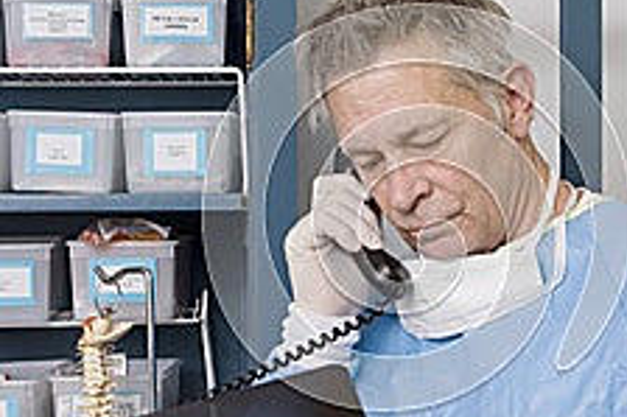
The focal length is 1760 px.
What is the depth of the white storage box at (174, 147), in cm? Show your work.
Edge pixels: (122, 151), (240, 151)
Physical span: about 14.2 cm
Span in the image = 240 - 122 = 118 px
Distance = focal length * physical span / span in the image = 1760 * 14.2 / 118 = 211.8 cm
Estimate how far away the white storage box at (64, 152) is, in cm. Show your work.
Edge pixels: (10, 152), (122, 152)
Physical span: about 13.6 cm
Span in the image = 122 - 10 = 112 px
Distance = focal length * physical span / span in the image = 1760 * 13.6 / 112 = 213.7 cm
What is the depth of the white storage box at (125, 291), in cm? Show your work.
Edge pixels: (69, 282), (188, 282)
Physical span: about 14.7 cm
Span in the image = 188 - 69 = 119 px
Distance = focal length * physical span / span in the image = 1760 * 14.7 / 119 = 217.4 cm
